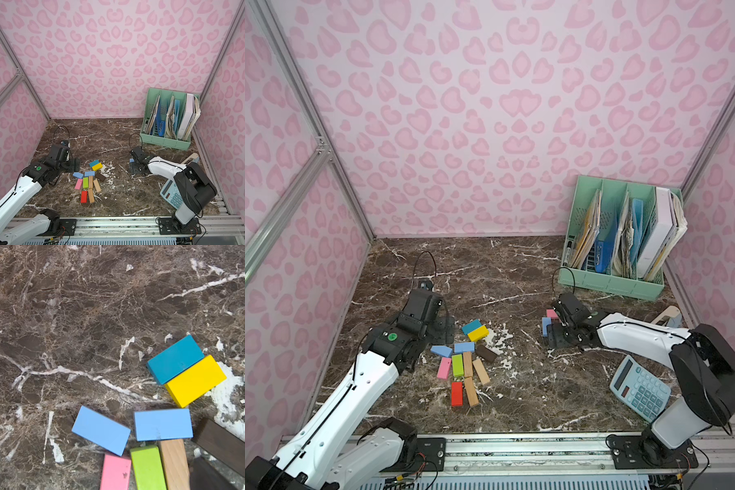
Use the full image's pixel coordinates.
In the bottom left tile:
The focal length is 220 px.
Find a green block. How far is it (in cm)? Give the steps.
Location: (150, 480)
Edge pixels: (136, 483), (164, 478)
Size in the image = sqrt((164 - 136)^2 + (483 - 478)^2) = 28 px
Actual size ≈ 3.0 cm
Distance = focal length * actual size / size in the image = 220 * 3.0 / 28 = 23.6 cm
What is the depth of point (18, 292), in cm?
30.0
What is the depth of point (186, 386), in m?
0.247
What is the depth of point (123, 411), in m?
0.260
